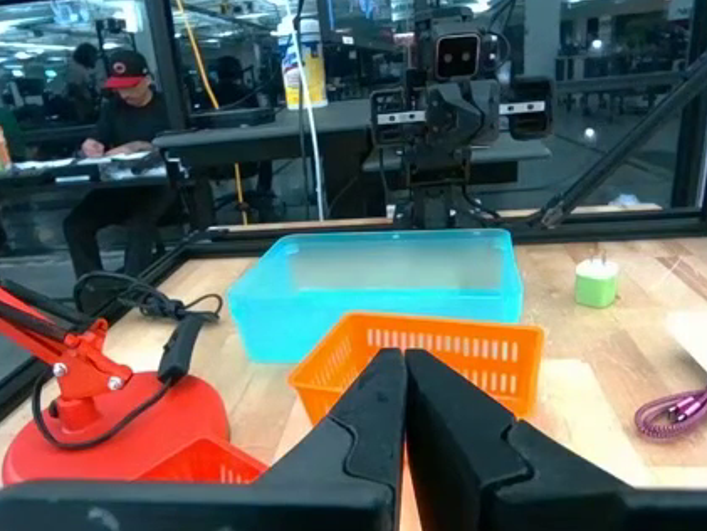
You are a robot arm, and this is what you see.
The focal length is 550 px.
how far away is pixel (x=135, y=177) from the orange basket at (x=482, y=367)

184.9 centimetres

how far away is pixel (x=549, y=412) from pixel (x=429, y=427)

33.8 centimetres

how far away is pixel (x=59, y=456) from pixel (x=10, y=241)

378.4 centimetres

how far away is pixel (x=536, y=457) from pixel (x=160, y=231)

265.7 centimetres

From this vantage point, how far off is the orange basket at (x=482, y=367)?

40.5 centimetres

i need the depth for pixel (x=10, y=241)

349.7 centimetres

